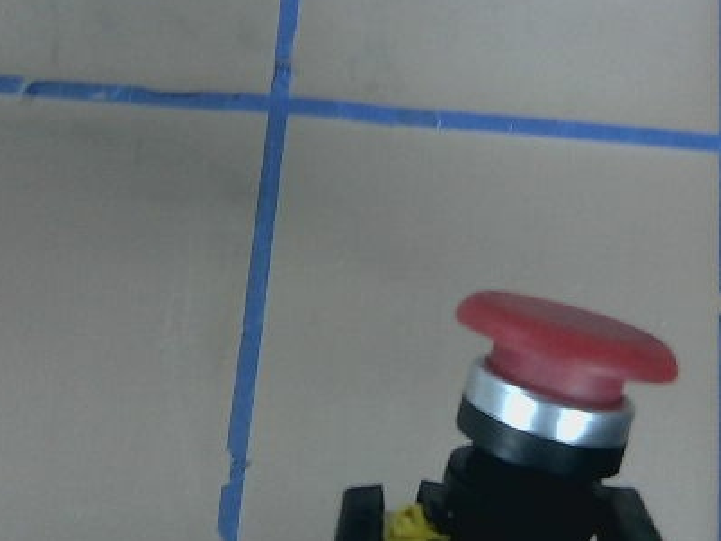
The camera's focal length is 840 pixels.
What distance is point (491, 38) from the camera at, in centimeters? Close to 44.4 cm.
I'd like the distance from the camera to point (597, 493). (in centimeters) 14.6 cm, roughly.
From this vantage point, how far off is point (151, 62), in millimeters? That's 450 mm.
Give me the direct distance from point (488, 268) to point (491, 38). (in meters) Estimated: 0.126 m.
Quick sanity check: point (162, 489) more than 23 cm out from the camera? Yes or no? yes
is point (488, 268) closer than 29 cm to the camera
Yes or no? no
